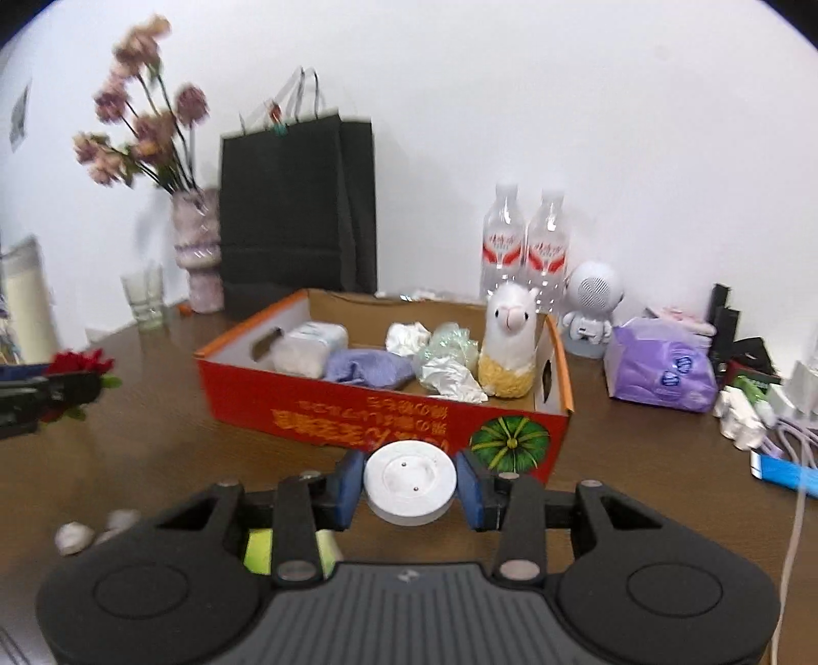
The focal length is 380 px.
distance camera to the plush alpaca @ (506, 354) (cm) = 35.0
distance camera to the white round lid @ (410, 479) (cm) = 12.3
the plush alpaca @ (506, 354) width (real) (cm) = 4.9
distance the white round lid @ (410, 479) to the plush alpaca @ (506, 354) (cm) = 24.9
